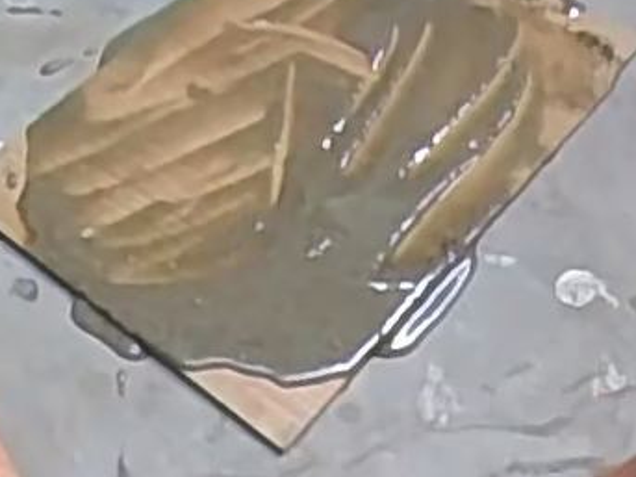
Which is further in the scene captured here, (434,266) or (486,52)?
(486,52)

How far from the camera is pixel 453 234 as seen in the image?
657 mm

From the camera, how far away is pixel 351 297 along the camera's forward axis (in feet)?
2.057

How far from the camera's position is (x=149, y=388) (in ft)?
1.980

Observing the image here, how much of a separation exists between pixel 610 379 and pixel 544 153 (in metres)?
0.138

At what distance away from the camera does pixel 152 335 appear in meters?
0.612

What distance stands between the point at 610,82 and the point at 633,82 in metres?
0.013

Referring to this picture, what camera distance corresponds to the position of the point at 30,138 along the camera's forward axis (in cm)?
67.1

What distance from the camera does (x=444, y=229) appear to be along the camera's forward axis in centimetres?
65.8

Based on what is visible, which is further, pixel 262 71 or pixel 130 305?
pixel 262 71

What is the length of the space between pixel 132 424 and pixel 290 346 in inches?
3.32

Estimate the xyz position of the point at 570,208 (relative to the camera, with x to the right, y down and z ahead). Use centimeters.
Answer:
(13.6, -1.6, 67.3)

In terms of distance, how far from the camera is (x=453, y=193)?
0.669 metres

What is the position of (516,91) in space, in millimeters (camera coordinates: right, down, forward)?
(113, -83, 709)

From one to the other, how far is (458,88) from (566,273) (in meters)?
0.135

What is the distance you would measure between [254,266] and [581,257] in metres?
0.172

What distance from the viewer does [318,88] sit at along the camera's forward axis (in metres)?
0.704

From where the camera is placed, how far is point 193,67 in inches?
27.85

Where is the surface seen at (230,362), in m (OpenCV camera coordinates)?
(-0.042, 0.060, 0.607)

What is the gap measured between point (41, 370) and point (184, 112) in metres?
0.171

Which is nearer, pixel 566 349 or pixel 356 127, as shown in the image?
pixel 566 349
